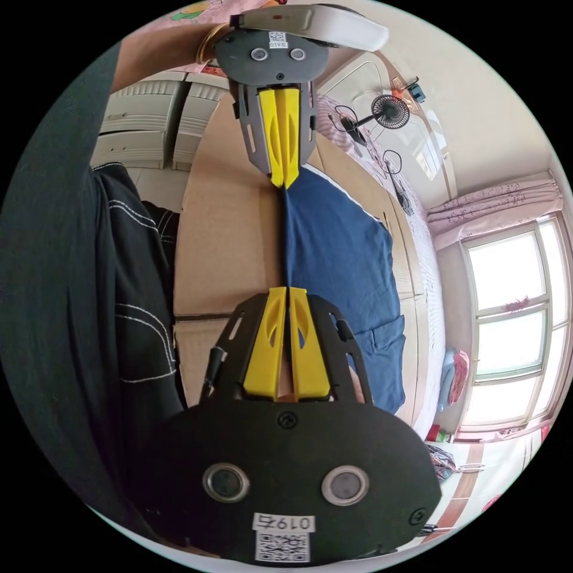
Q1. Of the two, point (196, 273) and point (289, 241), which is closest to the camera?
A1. That's point (196, 273).

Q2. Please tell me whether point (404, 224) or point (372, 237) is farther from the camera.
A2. Point (404, 224) is further away.

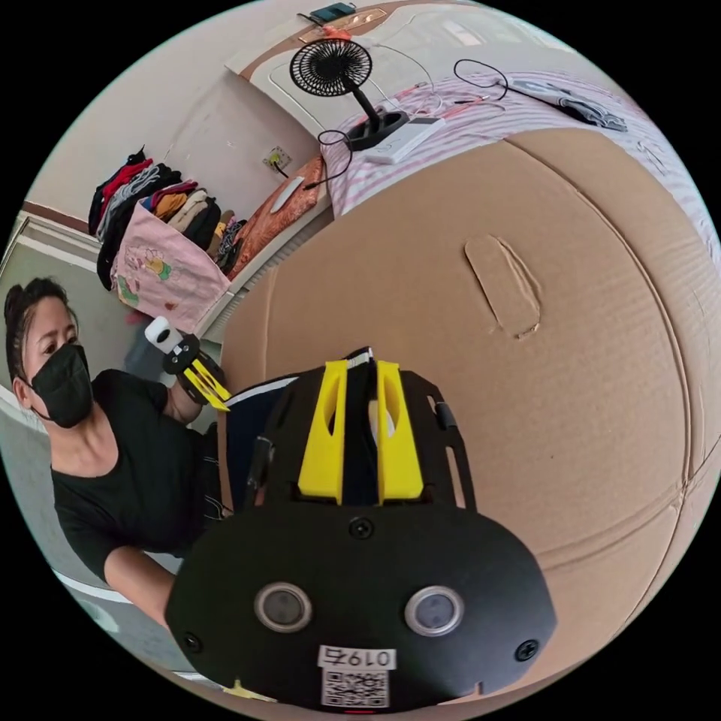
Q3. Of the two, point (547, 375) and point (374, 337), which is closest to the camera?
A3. That's point (547, 375).

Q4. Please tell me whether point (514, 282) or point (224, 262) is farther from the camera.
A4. Point (224, 262) is further away.

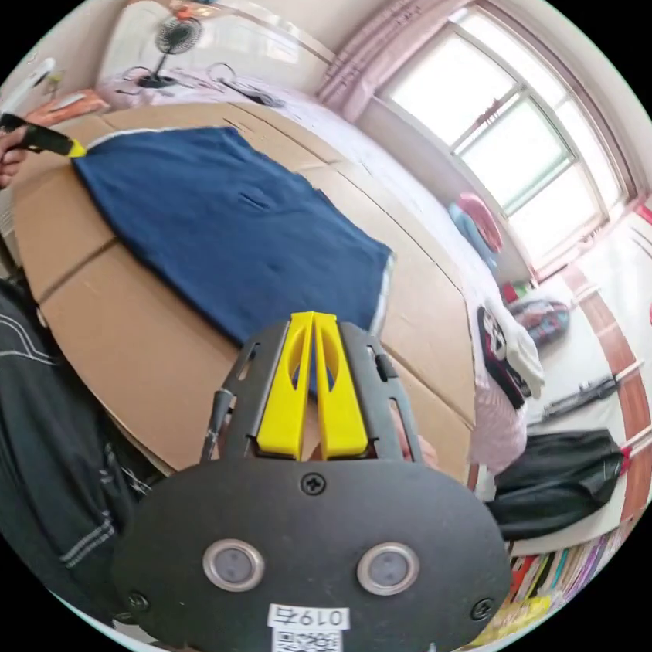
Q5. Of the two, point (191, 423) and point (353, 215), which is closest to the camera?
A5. That's point (191, 423).

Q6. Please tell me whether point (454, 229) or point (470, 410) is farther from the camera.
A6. Point (454, 229) is further away.

